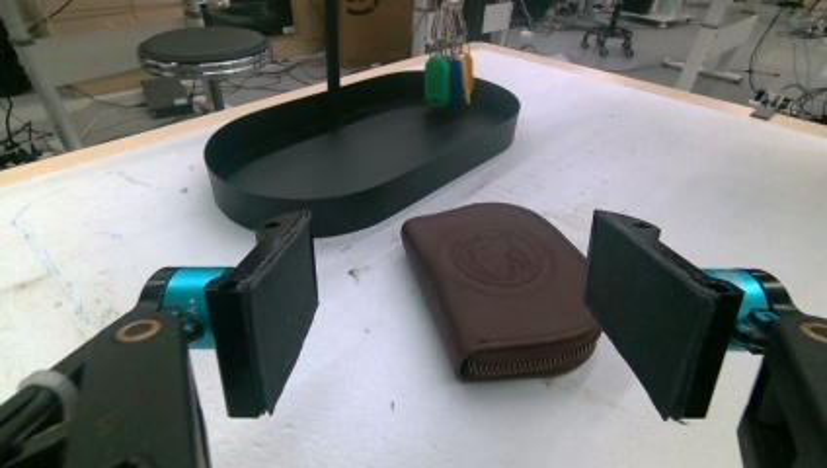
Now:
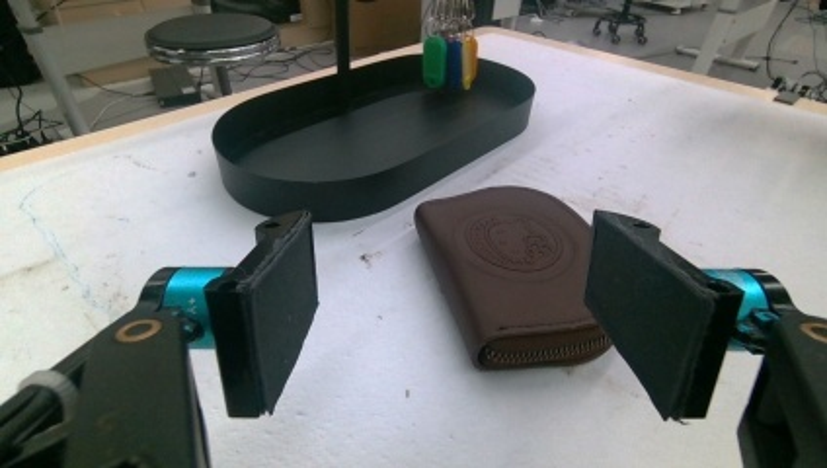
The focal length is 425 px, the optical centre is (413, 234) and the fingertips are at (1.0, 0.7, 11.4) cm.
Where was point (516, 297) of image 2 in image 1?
[497, 311]
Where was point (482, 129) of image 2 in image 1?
[469, 145]
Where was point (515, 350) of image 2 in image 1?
[496, 362]
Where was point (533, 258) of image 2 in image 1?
[514, 273]
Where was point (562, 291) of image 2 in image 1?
[541, 305]
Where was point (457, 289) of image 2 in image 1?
[440, 304]
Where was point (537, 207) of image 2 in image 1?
[519, 223]
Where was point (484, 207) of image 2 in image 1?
[468, 223]
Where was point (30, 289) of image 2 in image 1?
[23, 306]
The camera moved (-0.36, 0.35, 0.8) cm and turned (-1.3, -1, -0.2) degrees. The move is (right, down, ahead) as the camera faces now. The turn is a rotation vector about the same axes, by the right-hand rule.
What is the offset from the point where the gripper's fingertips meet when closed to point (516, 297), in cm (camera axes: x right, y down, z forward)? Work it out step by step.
Same point in image 1: (497, 311)
Lens distortion: small
Without the rotation = (497, 311) rotated by (1.3, 1, 0.2) degrees = (504, 302)
Shift in x = 504 - 516 = -12 px
Pixels from centre = 504 - 413 = 91 px
Depth = (focal length × move right - pixels from centre × move ahead) / shift = (425 × (-0.36) - 91 × 0.8) / (-12) = (-153 - 72.8) / (-12) = -225.8 / (-12) = 18.8 cm
Right of the camera = (x - centre x) × depth / focal length = (516 - 413) × 18.8 / 425 = 4.6 cm
Down from the camera = (y - centre y) × depth / focal length = (297 - 234) × 18.8 / 425 = 2.8 cm
From the fingertips = (right, down, depth) - fingertips = (4.6, 2.8, 18.8) - (1.0, 0.7, 11.4) = (3.6, 2.1, 7.4) cm
Between the fingers? no
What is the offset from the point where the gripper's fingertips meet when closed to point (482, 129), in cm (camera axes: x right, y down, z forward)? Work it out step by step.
Same point in image 1: (469, 145)
Lens distortion: small
Without the rotation = (469, 145) rotated by (1.3, 1, 0.2) degrees = (477, 135)
Shift in y = 135 - 129 = 6 px, too small to triangulate
Estimated depth ≈ 32.2 cm
Right of the camera = (x - centre x) × depth / focal length = (482 - 413) × 32.2 / 425 = 5.2 cm
Down from the camera = (y - centre y) × depth / focal length = (129 - 234) × 32.2 / 425 = -8.0 cm
From the fingertips = (right, down, depth) - fingertips = (5.2, -8.0, 32.2) - (1.0, 0.7, 11.4) = (4.2, -8.7, 20.8) cm
Between the fingers? no
